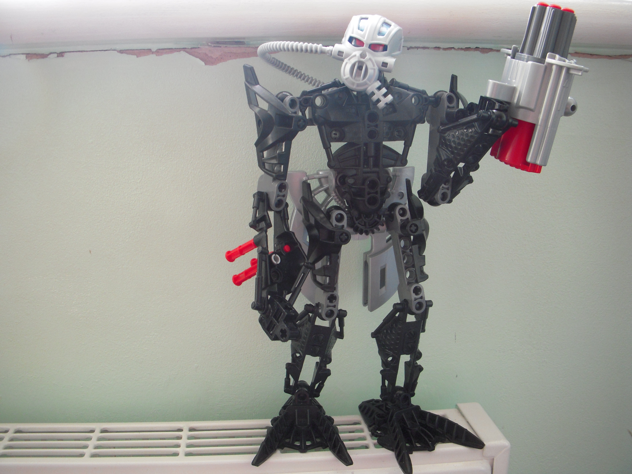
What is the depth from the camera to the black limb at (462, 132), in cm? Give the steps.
Edges: (487, 96), (421, 198)
Physical size parallel to the image plane ≈ 5.8 cm
Size in the image = √((487 - 421)² + (198 - 96)²) = 121 px
Focal length ≈ 690 px
Depth = focal length × physical size / size in the image = 690 × 5.8 / 121 = 33.1 cm
